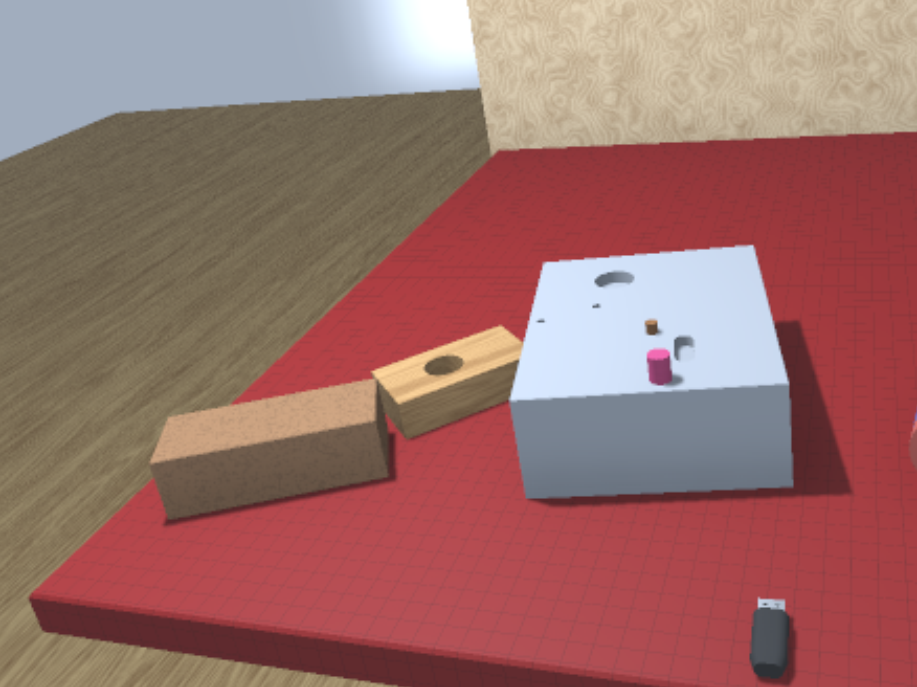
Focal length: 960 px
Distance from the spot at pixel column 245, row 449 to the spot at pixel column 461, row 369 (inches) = 6.2
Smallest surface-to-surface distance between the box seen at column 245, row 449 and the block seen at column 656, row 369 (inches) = 3.7
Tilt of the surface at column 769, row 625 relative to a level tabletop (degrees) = 1
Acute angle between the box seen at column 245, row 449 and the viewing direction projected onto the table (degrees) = 89
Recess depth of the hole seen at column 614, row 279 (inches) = 0.4
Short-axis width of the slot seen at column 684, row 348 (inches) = 0.5
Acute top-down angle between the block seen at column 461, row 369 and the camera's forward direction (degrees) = 71
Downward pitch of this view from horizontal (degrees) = 27
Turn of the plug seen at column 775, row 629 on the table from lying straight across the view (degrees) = 71
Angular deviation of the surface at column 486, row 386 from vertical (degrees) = 0
